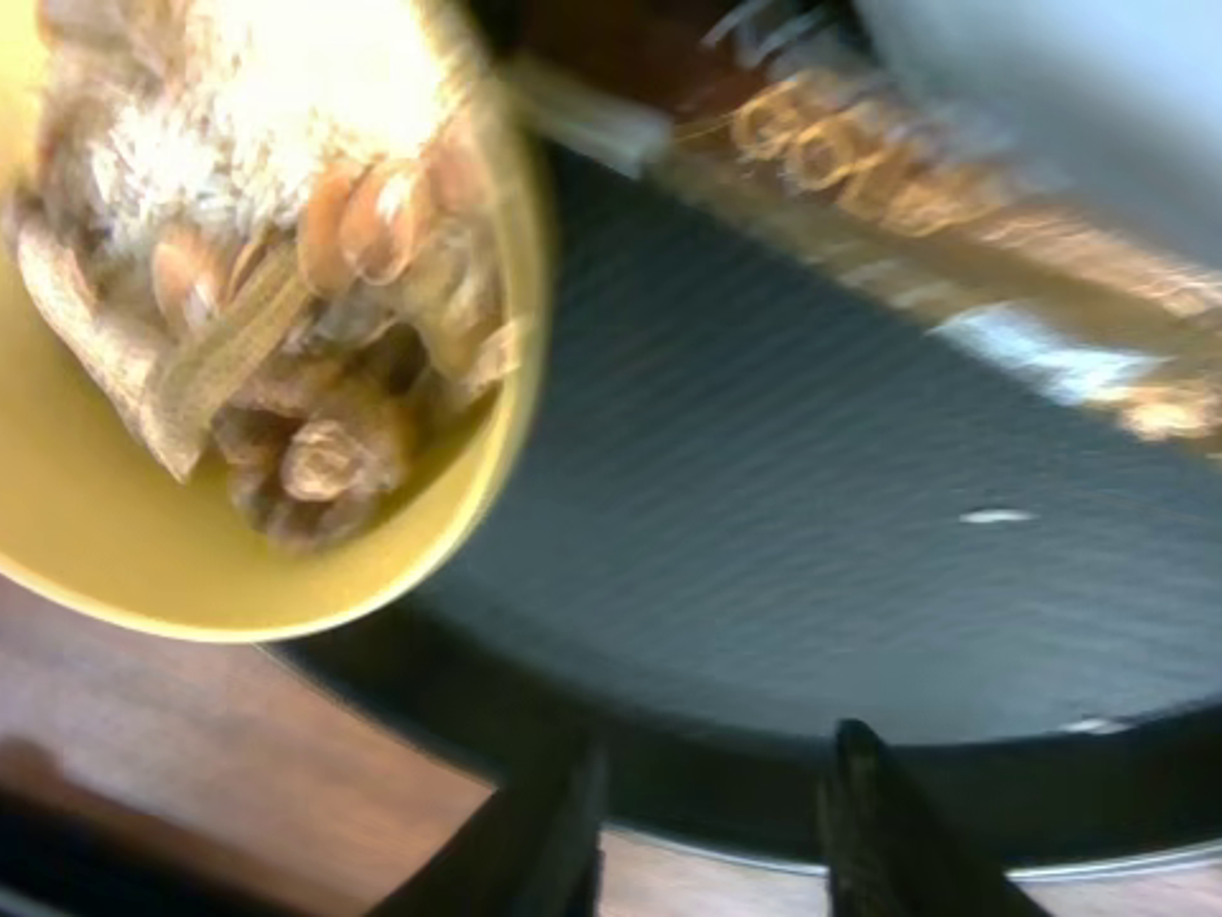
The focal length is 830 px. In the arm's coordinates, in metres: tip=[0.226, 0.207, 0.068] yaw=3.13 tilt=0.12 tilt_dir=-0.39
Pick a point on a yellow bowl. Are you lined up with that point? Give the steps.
Yellow bowl: pixel (29, 475)
Where the gripper would land: (752, 489)
Offset right in the picture: about -0.119 m
Offset up in the picture: about 0.013 m
Picture right, in the arm's axes = (cos(yaw), sin(yaw)) = (cos(3.13), sin(3.13)) = (-1.000, 0.012)
Picture up, in the arm's axes = (-sin(yaw), cos(yaw)) = (-0.012, -1.000)
Move = offset right * picture right + offset up * picture up = -0.119 * (-1.000, 0.012) + 0.013 * (-0.012, -1.000) = (0.119, -0.014) m
Goal = tip + move = (0.226, 0.207) + (0.119, -0.014) = (0.345, 0.193) m
Distance to move = sqrt(0.119^2 + (-0.014)^2) = 0.120 m
Lined up (within 0.02 m)? 0.120 >= 0.02, so no
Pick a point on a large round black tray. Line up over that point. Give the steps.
Large round black tray: pixel (1169, 676)
Where the gripper would land: (752, 489)
Offset right in the picture: about 0.087 m
Offset up in the picture: about -0.036 m
Picture right, in the arm's axes = (cos(yaw), sin(yaw)) = (cos(3.13), sin(3.13)) = (-1.000, 0.012)
Picture up, in the arm's axes = (-sin(yaw), cos(yaw)) = (-0.012, -1.000)
Move = offset right * picture right + offset up * picture up = 0.087 * (-1.000, 0.012) + (-0.036) * (-0.012, -1.000) = (-0.087, 0.037) m
Goal = tip + move = (0.226, 0.207) + (-0.087, 0.037) = (0.139, 0.244) m
Distance to move = sqrt((-0.087)^2 + 0.037^2) = 0.095 m
Already lined up (within 0.02 m)? 0.095 >= 0.02, so no
